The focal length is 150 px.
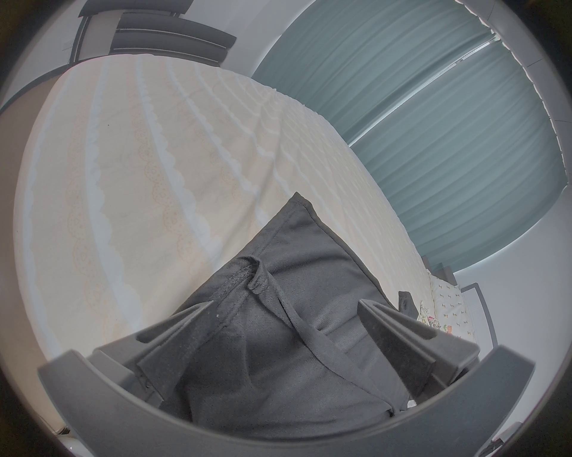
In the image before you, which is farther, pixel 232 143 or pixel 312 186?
pixel 312 186

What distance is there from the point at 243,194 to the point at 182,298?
123 millimetres

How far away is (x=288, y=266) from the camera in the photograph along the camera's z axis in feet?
0.521

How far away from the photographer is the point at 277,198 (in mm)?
212

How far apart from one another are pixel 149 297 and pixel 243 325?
7.1 centimetres

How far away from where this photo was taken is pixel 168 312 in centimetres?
8.2

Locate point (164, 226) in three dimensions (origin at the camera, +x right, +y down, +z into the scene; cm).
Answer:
(-9.9, -0.1, 10.6)

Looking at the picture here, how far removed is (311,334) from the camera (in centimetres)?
12.8

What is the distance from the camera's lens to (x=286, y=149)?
30.6 centimetres

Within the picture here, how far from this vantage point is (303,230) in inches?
8.10

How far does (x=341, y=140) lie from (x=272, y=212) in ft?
3.525

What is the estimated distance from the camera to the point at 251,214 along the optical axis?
0.168 m

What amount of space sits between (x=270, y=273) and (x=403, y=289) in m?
0.492

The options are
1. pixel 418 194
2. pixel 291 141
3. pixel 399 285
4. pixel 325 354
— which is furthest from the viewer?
pixel 418 194

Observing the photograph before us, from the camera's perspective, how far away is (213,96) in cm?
24.3

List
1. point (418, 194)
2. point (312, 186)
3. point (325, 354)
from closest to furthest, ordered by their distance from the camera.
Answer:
point (325, 354)
point (312, 186)
point (418, 194)

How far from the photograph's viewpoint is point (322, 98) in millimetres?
1246

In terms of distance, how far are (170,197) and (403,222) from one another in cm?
178.7

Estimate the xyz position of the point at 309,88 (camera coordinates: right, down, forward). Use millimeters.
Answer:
(247, -1472, 1260)

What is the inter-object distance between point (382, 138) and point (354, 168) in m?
0.867

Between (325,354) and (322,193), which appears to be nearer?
(325,354)

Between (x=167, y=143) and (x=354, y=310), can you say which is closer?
(x=167, y=143)

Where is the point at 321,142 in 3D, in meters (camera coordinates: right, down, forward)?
(0.133, -0.321, 0.526)
